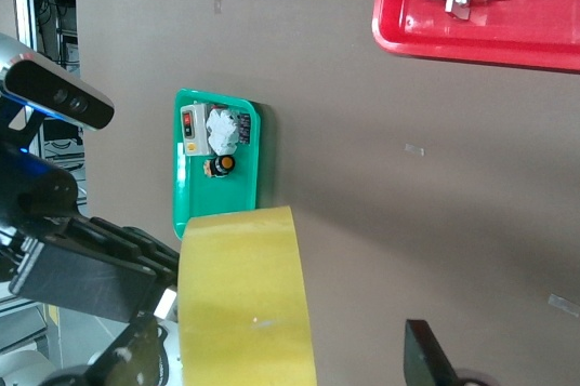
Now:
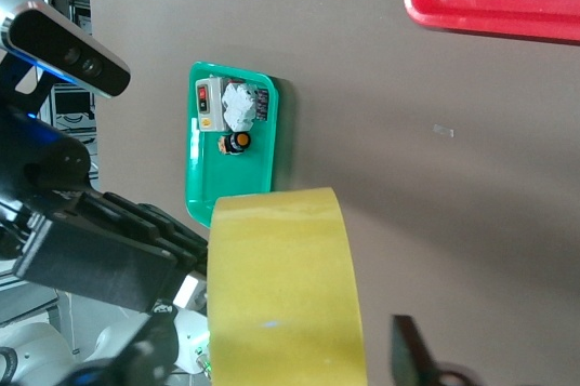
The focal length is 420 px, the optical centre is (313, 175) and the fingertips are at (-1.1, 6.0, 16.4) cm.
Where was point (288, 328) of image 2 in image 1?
[247, 326]
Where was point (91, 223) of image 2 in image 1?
[79, 244]
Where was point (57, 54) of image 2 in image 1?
[47, 96]
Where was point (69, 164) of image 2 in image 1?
[59, 193]
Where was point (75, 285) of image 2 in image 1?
[65, 301]
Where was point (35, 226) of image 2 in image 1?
[28, 249]
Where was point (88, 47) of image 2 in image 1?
[75, 87]
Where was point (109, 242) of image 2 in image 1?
[95, 261]
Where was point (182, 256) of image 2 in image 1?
[162, 272]
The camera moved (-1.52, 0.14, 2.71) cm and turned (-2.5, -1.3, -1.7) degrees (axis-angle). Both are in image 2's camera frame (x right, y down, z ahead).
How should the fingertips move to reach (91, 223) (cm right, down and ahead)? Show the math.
Match in image 1: (79, 244)
Lens distortion: small
With the camera's turn undone = (79, 244) rotated by (2.5, 1.3, 1.7) degrees = (91, 218)
Disparity in y = 218 − 223 = -5 px, too small to triangulate
Depth ≈ 19.9 cm
Right of the camera = (x − centre x) × depth / focal length = (91 − 313) × 19.9 / 420 = -10.5 cm
Down from the camera = (y − centre y) × depth / focal length = (223 − 175) × 19.9 / 420 = 2.3 cm
From the fingertips = (right, down, depth) − fingertips = (-10.5, 2.3, 19.9) − (-1.1, 6.0, 16.4) = (-9.4, -3.7, 3.5) cm
If I closed now, would that point be between the fingertips? no
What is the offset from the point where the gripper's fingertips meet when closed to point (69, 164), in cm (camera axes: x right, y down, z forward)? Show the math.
Match in image 1: (59, 193)
Lens distortion: small
With the camera's turn undone = (59, 193) rotated by (2.5, 1.3, 1.7) degrees = (72, 167)
Disparity in x = 72 − 69 = 3 px, too small to triangulate
Depth ≈ 22.0 cm
Right of the camera = (x − centre x) × depth / focal length = (69 − 313) × 22.0 / 420 = -12.8 cm
Down from the camera = (y − centre y) × depth / focal length = (164 − 175) × 22.0 / 420 = -0.6 cm
From the fingertips = (right, down, depth) − fingertips = (-12.8, -0.6, 22.0) − (-1.1, 6.0, 16.4) = (-11.7, -6.6, 5.6) cm
If I closed now, would that point be between the fingertips? no
